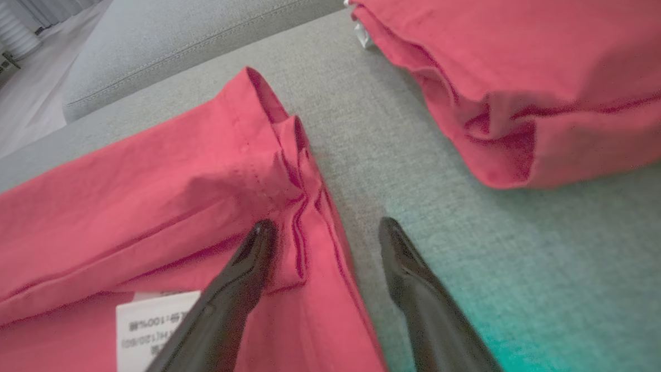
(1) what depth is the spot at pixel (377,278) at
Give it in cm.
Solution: 8.7
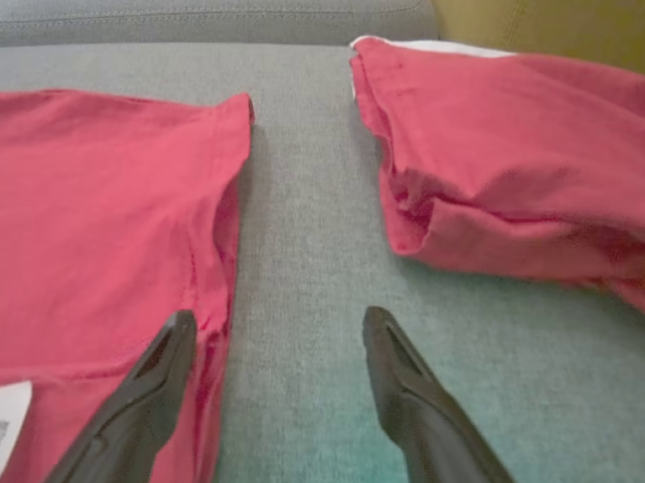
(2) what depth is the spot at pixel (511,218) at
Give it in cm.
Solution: 14.6
